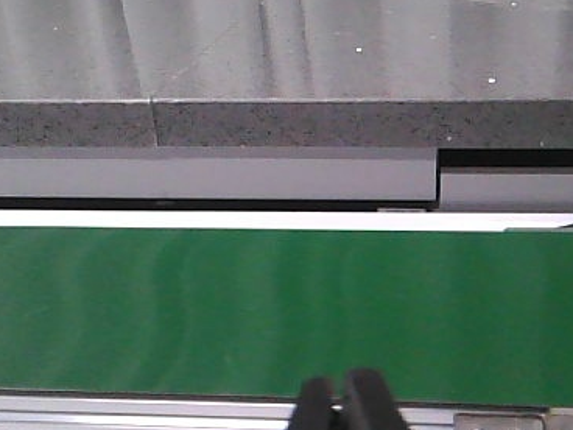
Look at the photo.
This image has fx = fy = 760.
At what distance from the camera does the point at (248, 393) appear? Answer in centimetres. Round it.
31cm.
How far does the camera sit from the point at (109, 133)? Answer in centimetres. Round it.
61cm.
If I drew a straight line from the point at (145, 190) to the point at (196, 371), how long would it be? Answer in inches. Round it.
13in.
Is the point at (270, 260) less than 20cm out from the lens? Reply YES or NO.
NO.
